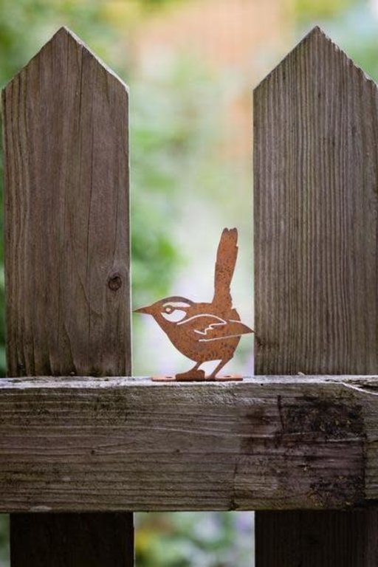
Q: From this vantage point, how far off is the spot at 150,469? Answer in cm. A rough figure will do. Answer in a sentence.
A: In this image, the depth of the spot at 150,469 is roughly 83 cm.
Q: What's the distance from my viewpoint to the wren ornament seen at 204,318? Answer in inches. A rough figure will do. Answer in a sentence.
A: In this image, the depth of the wren ornament seen at 204,318 is roughly 33 in.
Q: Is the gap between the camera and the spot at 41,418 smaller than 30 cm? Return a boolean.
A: false
